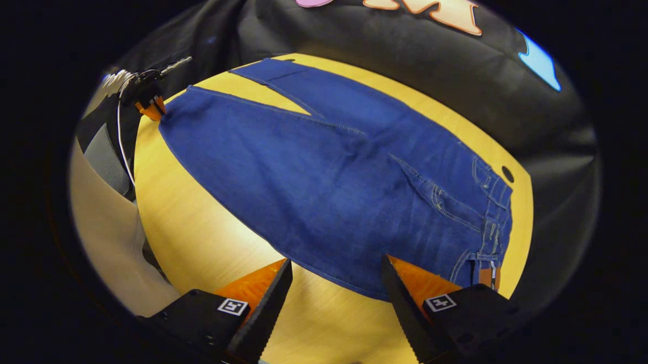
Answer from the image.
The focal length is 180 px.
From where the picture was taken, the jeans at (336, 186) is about 9.0in away.
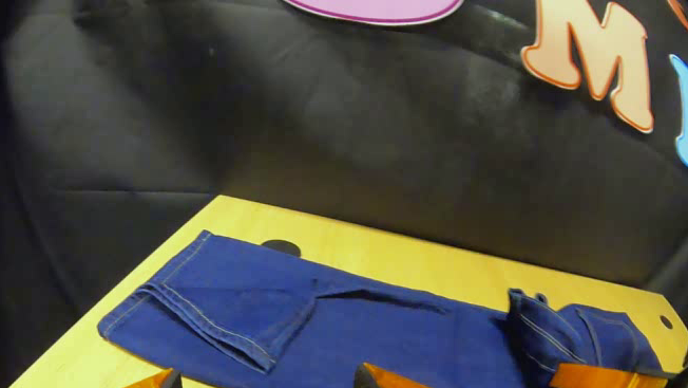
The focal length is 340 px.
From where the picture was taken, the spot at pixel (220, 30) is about 16.2in away.
